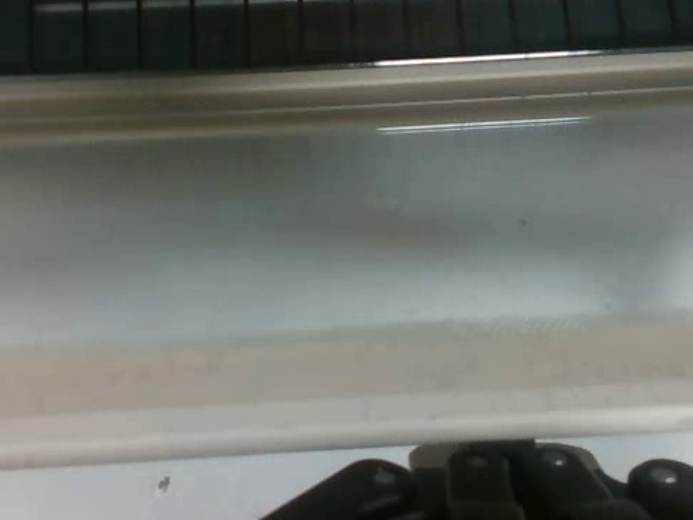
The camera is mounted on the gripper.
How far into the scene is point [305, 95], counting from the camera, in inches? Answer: About 14.4 inches.
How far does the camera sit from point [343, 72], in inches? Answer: About 14.1 inches.
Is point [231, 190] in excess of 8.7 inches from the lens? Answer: Yes.
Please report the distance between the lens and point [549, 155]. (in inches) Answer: About 16.6 inches.
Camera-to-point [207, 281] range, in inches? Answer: About 15.7 inches.
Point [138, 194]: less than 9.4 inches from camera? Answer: No.
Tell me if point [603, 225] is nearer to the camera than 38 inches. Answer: Yes.
